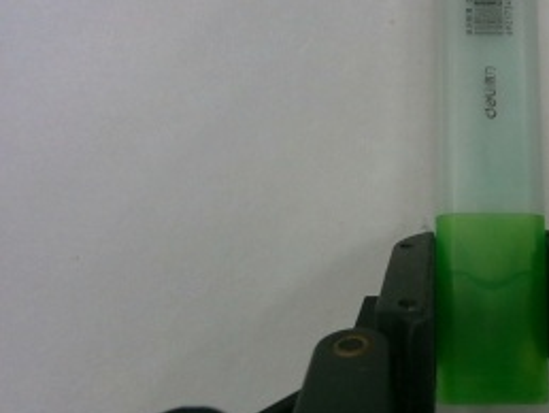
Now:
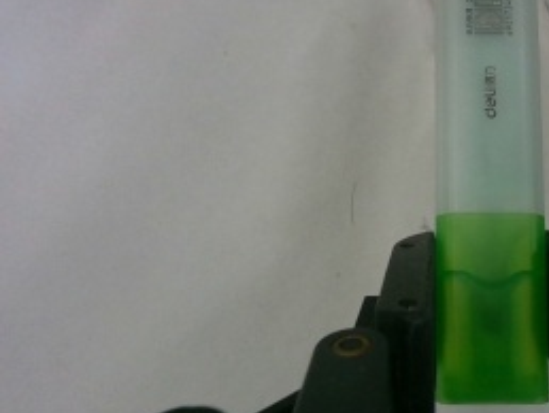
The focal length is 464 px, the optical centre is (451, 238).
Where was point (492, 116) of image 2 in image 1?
moved
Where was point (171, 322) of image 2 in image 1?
[262, 376]
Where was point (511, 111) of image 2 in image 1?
moved
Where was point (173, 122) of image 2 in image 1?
[305, 105]
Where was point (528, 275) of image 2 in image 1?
moved
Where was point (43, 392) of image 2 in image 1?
out of view
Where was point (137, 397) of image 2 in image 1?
out of view
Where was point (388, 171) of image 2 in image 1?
out of view
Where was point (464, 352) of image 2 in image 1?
moved
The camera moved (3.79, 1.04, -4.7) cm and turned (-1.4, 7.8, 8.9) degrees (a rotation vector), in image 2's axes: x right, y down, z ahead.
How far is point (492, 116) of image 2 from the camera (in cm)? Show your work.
Same point in image 1: it moved, so can't triangulate
Estimated depth: about 9.0 cm
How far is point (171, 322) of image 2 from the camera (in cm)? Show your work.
Same point in image 1: (262, 376)
Lens distortion: small
Without the rotation = (262, 376) rotated by (1.4, -7.8, -8.9) degrees = (211, 406)
Parallax in y = 406 - 322 = 84 px
Pixels from centre = 406 - 238 = 168 px
Depth = (focal length * move down - pixels from centre * move ahead) / parallax = (464 * 1.04 - 168 * (-4.7)) / 84 = (482.56 - (-789.6)) / 84 = 1272.16 / 84 = 15.1 cm
